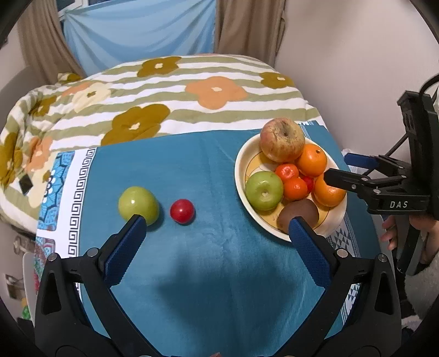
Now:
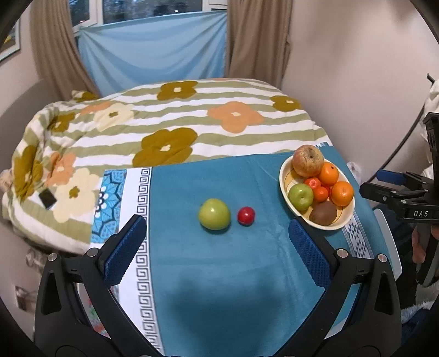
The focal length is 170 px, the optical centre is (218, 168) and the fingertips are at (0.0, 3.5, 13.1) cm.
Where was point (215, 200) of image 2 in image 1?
[138, 189]
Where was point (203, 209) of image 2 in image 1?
[122, 200]
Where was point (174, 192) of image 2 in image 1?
[110, 176]
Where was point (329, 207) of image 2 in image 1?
[307, 207]
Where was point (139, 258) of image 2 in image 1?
[71, 249]
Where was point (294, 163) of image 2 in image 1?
[261, 142]
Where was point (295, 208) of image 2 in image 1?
[251, 207]
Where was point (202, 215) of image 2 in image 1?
[121, 207]
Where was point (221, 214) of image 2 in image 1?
[142, 208]
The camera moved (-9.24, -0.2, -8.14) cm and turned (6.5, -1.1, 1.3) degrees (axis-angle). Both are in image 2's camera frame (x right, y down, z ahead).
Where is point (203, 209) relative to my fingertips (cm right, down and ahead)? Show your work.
Same point in image 1: (122, 200)
Lens distortion: too large to triangulate
Depth by eye ≈ 25.9 cm
Right of the camera ≈ -2.3 cm
Down from the camera ≈ 6.5 cm
From the fingertips = (right, down, depth) − fingertips = (-2.3, 6.5, 25.9) − (0.0, 3.5, 13.1) = (-2.3, 3.0, 12.8) cm
Between the fingers? no
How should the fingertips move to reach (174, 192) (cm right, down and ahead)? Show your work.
Same point in image 1: (110, 176)
Lens distortion: too large to triangulate
Depth by eye ≈ 33.1 cm
Right of the camera ≈ -8.9 cm
Down from the camera ≈ 4.9 cm
From the fingertips = (right, down, depth) − fingertips = (-8.9, 4.9, 33.1) − (0.0, 3.5, 13.1) = (-8.9, 1.4, 20.0) cm
Between the fingers? no
